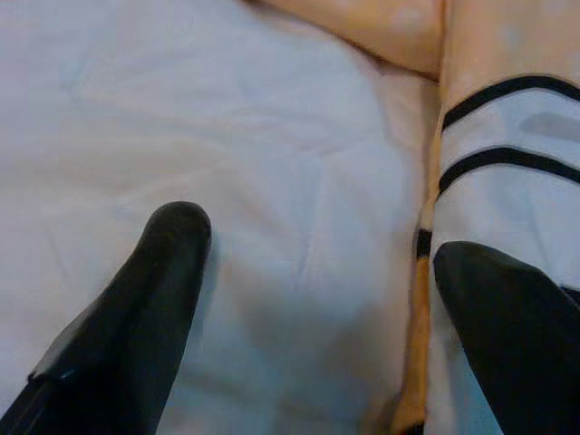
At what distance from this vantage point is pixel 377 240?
0.392ft

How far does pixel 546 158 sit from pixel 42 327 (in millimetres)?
159

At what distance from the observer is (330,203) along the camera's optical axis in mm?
127

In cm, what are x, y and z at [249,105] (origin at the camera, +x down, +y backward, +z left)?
(-4.3, -14.2, 1.7)

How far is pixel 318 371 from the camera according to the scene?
4.09 inches

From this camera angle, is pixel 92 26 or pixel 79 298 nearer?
pixel 79 298

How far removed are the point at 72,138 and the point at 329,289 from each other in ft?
0.323

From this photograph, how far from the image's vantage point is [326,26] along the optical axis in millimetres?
162

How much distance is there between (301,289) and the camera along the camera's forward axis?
0.112 m

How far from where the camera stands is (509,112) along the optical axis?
127mm

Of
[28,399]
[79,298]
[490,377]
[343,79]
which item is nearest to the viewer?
[28,399]

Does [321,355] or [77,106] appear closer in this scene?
[321,355]

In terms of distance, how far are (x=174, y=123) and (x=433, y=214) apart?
9.4 cm

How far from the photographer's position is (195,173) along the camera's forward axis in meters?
0.123

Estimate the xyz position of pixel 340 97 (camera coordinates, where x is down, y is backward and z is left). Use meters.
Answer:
(-0.050, -0.152, -0.019)

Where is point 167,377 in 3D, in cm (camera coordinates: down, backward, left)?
(3.2, -7.5, 2.6)

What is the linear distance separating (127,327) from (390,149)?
0.105 meters

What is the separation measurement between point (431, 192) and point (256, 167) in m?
0.059

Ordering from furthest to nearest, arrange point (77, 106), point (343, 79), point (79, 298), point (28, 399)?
1. point (343, 79)
2. point (77, 106)
3. point (79, 298)
4. point (28, 399)

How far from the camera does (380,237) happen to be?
119mm

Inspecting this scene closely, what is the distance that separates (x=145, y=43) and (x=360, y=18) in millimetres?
90

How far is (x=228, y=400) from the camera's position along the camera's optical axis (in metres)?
0.097

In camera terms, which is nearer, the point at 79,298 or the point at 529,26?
the point at 79,298
